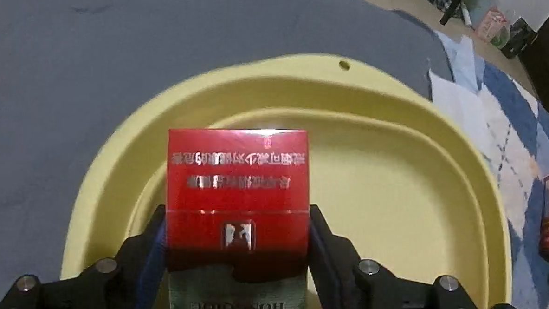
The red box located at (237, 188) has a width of 50 mm.
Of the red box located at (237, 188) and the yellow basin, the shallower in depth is the red box.
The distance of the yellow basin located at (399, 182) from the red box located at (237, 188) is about 119 mm.
